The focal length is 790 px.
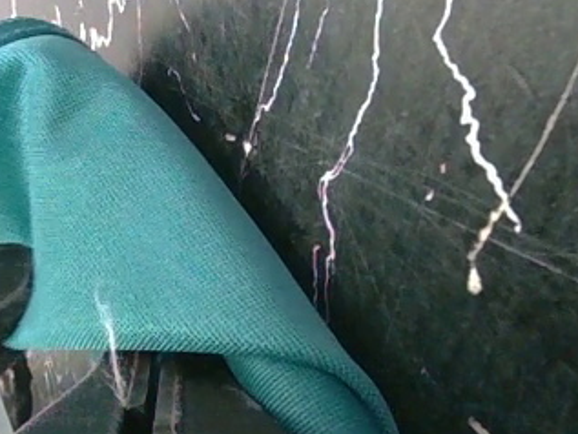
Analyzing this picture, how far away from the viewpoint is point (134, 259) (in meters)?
0.114

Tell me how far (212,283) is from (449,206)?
37mm

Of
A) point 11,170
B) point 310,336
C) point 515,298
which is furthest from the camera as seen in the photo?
point 11,170

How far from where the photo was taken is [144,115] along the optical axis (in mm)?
130

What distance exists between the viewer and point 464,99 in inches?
3.19

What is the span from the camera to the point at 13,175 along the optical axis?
132 millimetres

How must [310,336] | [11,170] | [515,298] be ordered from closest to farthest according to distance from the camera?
[515,298], [310,336], [11,170]

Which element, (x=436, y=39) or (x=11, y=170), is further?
(x=11, y=170)

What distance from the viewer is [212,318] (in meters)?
0.106

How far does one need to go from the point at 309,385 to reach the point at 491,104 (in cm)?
4.3

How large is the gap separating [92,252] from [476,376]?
0.059m

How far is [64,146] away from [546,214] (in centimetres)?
8.0

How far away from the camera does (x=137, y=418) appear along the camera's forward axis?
0.093 metres

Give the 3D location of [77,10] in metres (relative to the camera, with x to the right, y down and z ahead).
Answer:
(-0.048, -0.047, 0.175)

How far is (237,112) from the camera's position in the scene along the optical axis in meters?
0.122

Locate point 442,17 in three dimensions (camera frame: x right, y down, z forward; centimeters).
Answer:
(1.5, -2.0, 8.1)

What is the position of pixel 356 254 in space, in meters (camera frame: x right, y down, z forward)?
(0.008, 0.005, 0.104)

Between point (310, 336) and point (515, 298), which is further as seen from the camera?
point (310, 336)

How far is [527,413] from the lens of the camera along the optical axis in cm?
8.4

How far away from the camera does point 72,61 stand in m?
0.135

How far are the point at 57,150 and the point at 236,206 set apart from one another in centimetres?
3.2

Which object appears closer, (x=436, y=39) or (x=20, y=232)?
(x=436, y=39)

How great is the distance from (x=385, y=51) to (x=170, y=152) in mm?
47
